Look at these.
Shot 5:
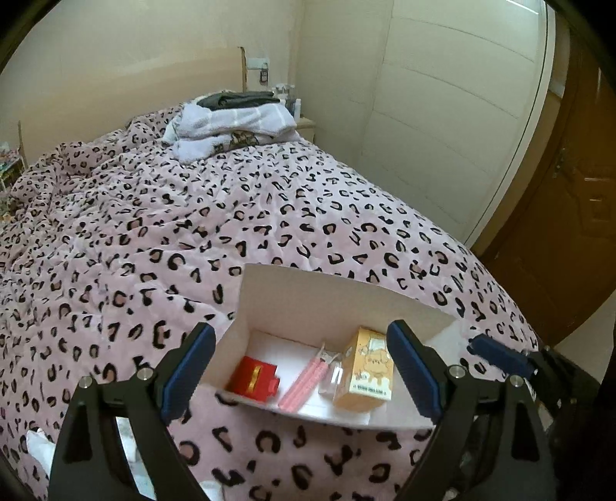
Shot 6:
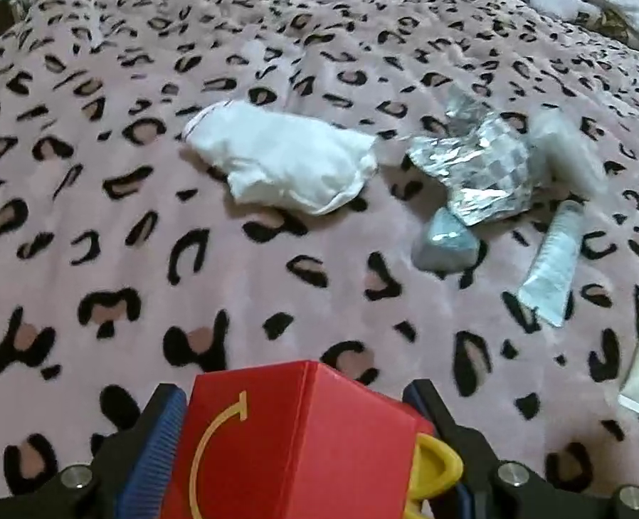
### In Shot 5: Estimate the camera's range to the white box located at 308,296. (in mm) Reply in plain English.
About 219 millimetres.

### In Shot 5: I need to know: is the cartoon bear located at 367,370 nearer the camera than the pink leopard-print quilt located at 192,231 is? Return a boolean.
true

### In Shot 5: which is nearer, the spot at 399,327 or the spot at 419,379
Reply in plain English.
It looks like the spot at 419,379 is nearer.

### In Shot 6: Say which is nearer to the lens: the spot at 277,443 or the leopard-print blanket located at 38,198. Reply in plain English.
the spot at 277,443

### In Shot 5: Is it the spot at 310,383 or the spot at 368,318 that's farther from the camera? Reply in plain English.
I think the spot at 310,383.

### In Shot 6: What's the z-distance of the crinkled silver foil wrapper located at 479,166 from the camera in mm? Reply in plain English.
I'd estimate 280 millimetres.

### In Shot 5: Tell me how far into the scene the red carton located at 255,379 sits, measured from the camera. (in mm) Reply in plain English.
236 millimetres.

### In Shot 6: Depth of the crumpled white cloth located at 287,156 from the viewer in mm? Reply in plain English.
It's about 263 millimetres away.

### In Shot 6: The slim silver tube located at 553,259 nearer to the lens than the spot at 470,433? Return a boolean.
false

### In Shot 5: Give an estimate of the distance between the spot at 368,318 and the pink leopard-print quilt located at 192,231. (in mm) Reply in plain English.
About 400 millimetres, straight-line.

